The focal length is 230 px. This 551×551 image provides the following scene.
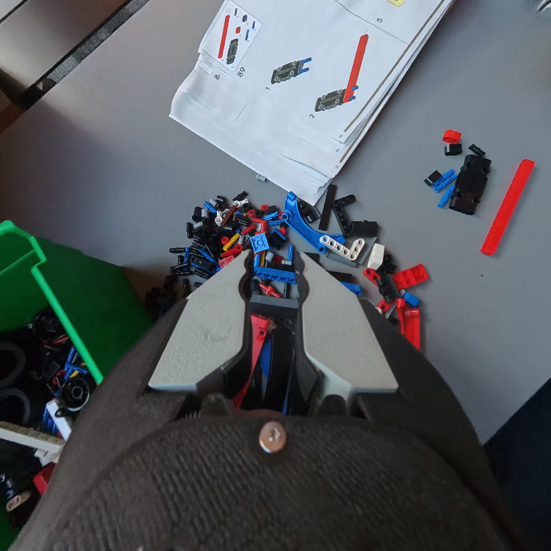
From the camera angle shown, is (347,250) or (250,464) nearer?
(250,464)

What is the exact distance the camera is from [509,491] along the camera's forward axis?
28.2cm

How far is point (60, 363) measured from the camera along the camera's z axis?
229 millimetres

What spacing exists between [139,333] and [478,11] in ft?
1.553

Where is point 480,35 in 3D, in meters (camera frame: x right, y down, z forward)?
(0.218, -0.255, 0.245)

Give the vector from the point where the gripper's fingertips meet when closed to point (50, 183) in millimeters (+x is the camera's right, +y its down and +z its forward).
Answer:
(-250, -88, 105)

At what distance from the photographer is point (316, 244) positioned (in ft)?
0.763

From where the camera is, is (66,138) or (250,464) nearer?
(250,464)

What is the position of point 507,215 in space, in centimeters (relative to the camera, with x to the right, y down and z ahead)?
(22.2, -5.8, 22.1)

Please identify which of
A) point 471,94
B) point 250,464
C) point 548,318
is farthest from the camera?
point 471,94

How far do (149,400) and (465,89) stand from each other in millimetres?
371

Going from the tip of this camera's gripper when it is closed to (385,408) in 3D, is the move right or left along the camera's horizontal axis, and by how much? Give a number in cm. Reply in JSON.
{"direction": "right", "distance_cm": 2.8}

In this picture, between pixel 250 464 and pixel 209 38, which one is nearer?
pixel 250 464

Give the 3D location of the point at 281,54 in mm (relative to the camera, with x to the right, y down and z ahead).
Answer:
(6, -230, 241)

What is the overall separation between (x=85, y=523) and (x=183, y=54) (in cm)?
37.5

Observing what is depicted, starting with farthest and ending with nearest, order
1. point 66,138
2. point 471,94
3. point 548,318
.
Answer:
point 66,138 → point 471,94 → point 548,318

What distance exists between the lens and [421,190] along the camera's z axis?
0.772ft

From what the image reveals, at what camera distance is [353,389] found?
0.063 metres

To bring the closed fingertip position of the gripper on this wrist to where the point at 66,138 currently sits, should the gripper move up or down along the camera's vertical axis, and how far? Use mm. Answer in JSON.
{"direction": "up", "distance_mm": 140}

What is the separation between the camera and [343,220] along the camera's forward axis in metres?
0.232

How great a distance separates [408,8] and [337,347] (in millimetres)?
336

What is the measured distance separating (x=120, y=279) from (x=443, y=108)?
0.373 meters

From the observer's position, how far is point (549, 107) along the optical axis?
235 millimetres

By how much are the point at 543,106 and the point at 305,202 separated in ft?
0.855

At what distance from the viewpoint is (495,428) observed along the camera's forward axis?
212 millimetres

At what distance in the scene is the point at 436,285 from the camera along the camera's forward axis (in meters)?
0.226

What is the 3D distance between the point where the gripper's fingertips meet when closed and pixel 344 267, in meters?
0.107
